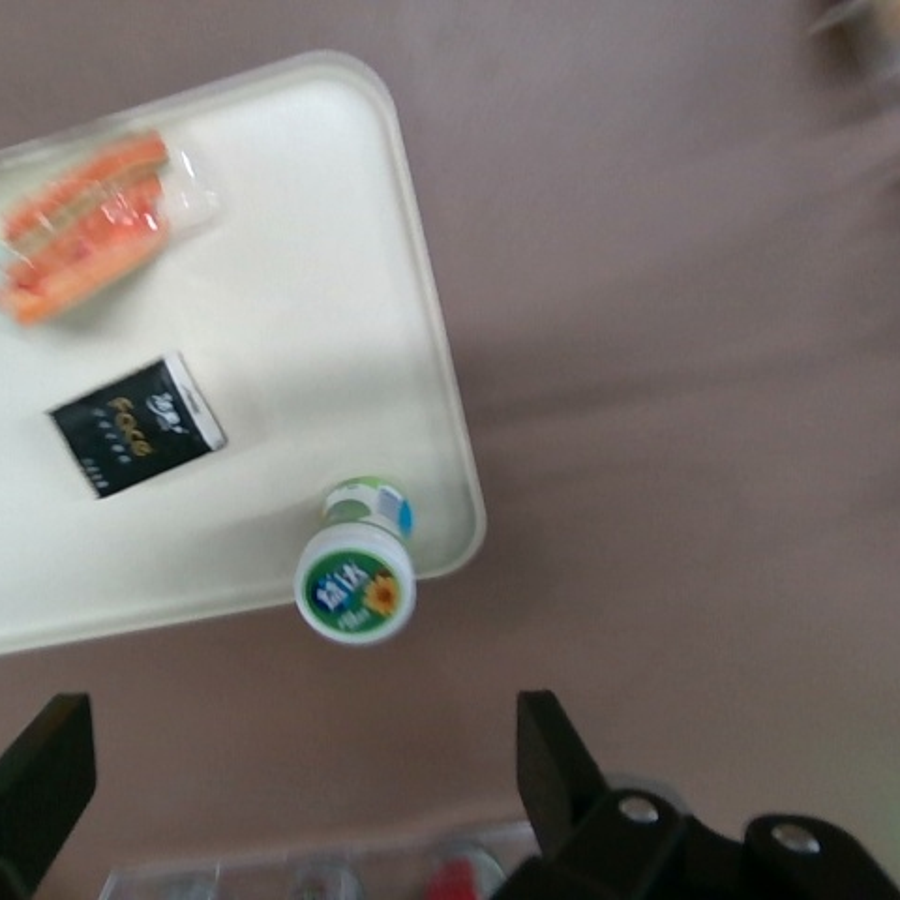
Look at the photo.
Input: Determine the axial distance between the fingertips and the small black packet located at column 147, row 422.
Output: approximately 21.8 cm
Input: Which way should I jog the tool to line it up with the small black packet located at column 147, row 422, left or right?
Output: left
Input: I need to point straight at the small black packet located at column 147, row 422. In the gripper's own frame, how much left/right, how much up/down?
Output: left 9.8 cm, up 4.0 cm
